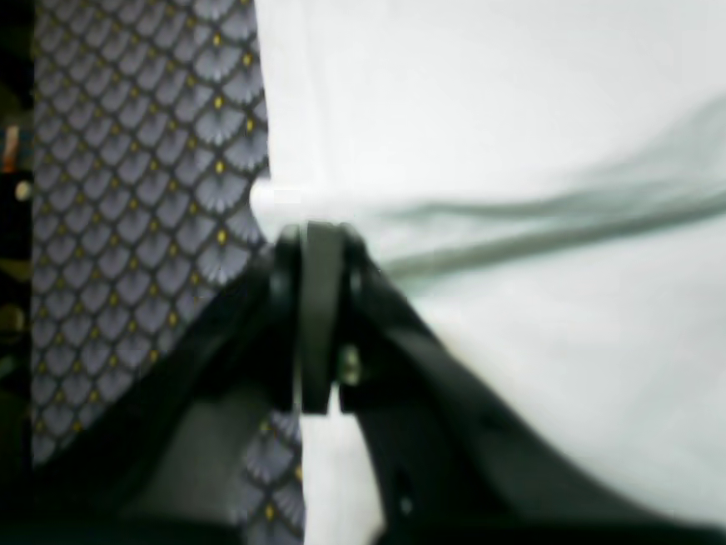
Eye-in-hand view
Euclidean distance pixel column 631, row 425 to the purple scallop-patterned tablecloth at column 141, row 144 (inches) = 10.9
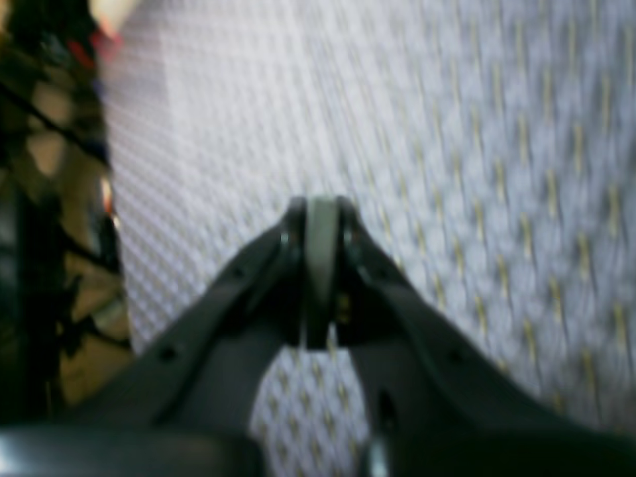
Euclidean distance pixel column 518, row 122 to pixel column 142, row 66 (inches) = 21.3
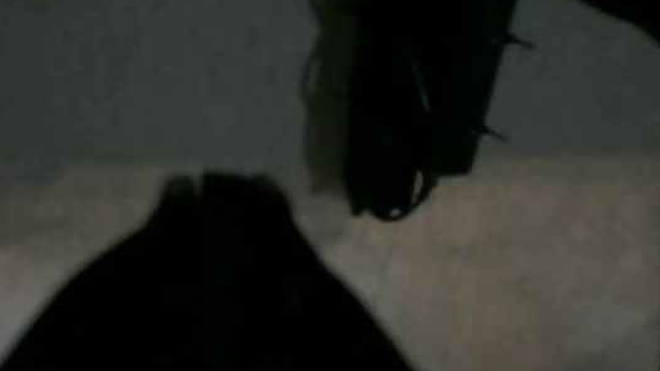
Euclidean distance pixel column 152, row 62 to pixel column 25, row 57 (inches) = 3.9
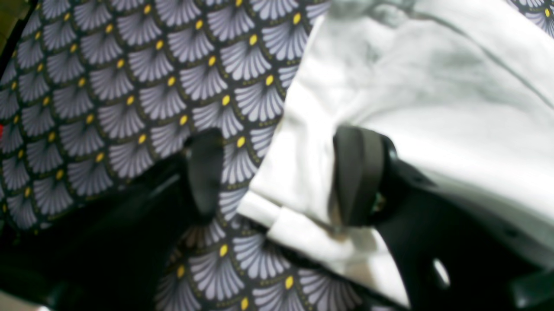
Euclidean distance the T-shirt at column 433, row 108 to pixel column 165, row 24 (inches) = 6.5
